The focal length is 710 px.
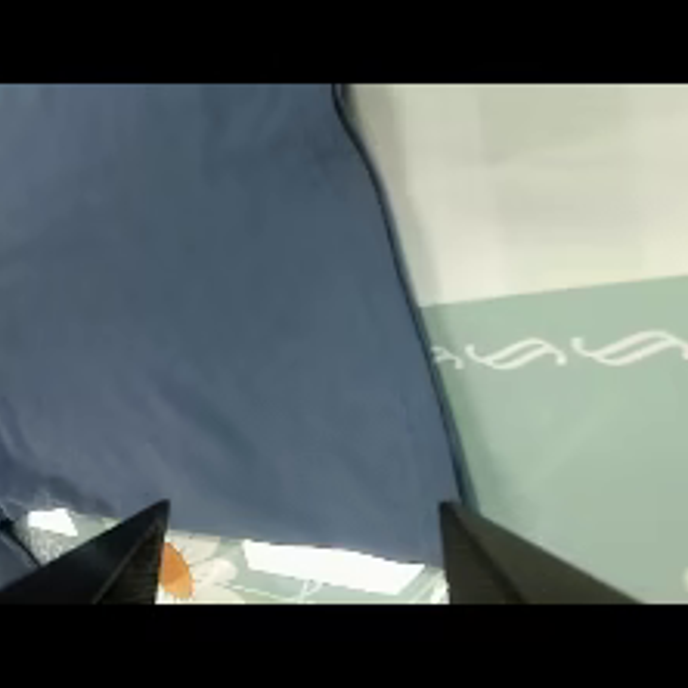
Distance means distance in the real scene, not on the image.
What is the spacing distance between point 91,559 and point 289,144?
0.173 meters

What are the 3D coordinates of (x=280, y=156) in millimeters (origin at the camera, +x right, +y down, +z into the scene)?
(-24, -71, 272)

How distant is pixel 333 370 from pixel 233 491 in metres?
0.106

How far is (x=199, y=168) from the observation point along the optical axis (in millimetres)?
298

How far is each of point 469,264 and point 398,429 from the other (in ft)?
0.247

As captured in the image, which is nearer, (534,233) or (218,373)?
(534,233)

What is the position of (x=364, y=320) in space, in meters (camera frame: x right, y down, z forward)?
(0.008, -0.009, 0.273)

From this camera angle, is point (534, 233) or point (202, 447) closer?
point (534, 233)

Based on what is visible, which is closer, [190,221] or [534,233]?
[534,233]

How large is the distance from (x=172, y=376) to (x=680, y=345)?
0.769 ft

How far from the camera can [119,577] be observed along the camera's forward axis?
0.149m

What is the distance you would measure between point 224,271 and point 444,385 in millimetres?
111

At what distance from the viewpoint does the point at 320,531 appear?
32.6 centimetres

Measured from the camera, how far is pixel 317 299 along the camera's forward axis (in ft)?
0.927

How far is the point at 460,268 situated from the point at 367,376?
6.2 centimetres

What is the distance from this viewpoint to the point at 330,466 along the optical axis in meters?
0.310

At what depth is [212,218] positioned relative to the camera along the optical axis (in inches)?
11.94

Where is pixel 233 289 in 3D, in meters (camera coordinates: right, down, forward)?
(-0.048, -0.024, 0.309)

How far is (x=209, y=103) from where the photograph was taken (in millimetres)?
283

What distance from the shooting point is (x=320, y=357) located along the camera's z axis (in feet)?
0.959

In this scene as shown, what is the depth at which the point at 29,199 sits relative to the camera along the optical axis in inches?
14.89
